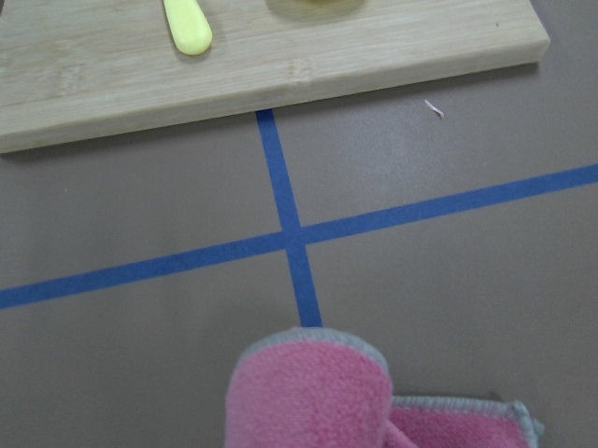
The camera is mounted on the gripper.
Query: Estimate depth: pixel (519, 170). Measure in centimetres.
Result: About 22.9 cm.
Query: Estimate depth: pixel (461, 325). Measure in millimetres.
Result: About 200 mm.
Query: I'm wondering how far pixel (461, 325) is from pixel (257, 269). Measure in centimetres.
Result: About 10.0 cm.
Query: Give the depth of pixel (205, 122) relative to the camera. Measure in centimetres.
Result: About 25.3 cm.
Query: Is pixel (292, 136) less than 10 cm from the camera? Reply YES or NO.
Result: NO.
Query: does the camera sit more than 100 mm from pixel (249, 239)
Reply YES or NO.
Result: YES.
